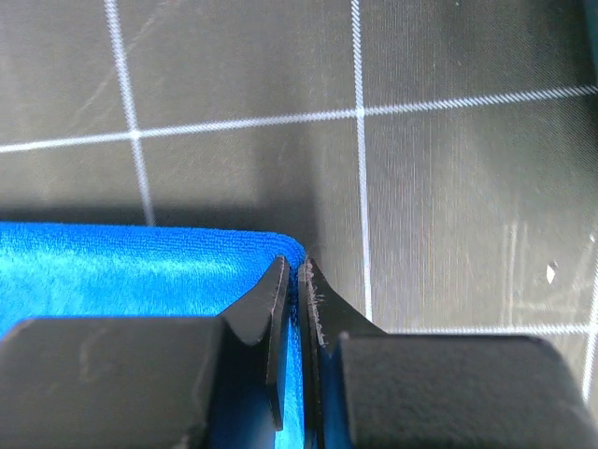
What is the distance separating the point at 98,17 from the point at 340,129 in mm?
116

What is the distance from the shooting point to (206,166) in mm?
170

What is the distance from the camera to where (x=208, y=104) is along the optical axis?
0.532ft

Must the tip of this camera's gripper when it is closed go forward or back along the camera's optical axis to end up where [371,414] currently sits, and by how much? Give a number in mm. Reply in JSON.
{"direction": "back", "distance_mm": 116}

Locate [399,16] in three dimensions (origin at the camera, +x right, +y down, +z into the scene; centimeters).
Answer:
(4.0, -8.3, 14.6)

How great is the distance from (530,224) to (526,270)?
22 millimetres

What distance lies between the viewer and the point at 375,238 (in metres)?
0.17

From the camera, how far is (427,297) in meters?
0.17

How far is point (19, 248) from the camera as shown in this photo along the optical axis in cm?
17.2

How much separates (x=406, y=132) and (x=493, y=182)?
4.4 cm

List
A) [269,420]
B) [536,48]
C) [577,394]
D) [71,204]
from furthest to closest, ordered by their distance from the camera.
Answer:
[71,204]
[536,48]
[269,420]
[577,394]

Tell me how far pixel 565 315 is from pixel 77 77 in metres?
0.25

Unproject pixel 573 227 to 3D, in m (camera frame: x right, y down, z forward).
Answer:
(0.121, 0.002, 0.160)

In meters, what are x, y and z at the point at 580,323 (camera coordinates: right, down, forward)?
(0.132, 0.047, 0.171)

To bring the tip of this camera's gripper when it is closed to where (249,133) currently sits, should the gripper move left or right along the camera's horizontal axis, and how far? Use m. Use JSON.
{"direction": "left", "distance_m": 0.020}

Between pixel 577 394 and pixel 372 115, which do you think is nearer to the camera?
pixel 577 394

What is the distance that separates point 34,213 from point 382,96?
0.18 metres

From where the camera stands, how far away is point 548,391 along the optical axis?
0.100 ft

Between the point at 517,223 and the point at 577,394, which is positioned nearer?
the point at 577,394

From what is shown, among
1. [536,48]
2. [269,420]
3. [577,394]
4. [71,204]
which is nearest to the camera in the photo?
[577,394]

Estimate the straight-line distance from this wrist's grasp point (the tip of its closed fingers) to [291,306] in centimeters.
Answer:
1.8

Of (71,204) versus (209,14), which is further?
(71,204)

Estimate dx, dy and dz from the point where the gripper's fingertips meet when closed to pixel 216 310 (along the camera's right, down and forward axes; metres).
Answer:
(-0.036, 0.022, 0.020)

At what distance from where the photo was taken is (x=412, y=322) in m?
0.18

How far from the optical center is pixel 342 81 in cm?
15.4

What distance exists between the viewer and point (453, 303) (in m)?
0.17

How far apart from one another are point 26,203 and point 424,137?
196 mm
